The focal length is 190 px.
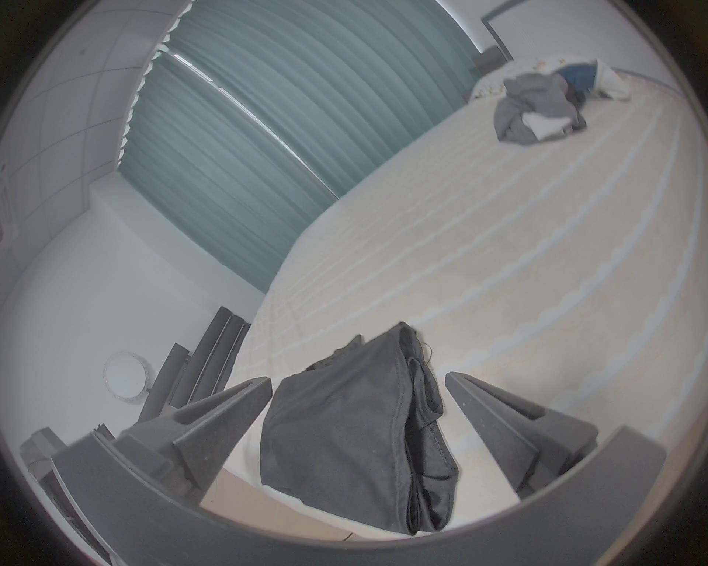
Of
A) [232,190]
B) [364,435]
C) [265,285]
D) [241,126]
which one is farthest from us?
[265,285]

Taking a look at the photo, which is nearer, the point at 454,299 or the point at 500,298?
the point at 500,298

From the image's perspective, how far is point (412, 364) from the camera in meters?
0.191

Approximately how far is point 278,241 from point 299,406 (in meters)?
1.930

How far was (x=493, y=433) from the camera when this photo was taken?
0.048 m

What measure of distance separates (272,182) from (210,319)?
1.805m

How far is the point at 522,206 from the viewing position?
21.5 cm

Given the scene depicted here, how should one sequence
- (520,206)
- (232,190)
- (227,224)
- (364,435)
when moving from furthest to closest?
(227,224)
(232,190)
(520,206)
(364,435)

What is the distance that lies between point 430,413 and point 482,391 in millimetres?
118

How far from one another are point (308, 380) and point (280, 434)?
99mm

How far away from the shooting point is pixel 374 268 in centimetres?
39.8

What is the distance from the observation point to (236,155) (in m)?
1.321

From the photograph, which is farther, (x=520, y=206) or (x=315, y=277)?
(x=315, y=277)

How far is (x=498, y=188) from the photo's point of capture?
0.268 m

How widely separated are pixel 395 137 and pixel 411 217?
1.271 metres

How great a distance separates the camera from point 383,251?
412 millimetres

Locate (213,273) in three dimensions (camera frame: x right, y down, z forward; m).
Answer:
(-1.677, -0.115, 1.974)

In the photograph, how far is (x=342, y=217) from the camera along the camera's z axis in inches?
34.56

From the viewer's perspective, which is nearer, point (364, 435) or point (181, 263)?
point (364, 435)

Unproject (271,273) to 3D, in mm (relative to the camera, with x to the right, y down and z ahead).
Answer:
(-1001, -122, 2229)

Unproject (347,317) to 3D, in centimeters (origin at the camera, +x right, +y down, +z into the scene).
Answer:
(-1.2, 6.5, 35.9)

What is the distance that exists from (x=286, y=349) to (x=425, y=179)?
60.0 cm

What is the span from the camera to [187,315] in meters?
1.830
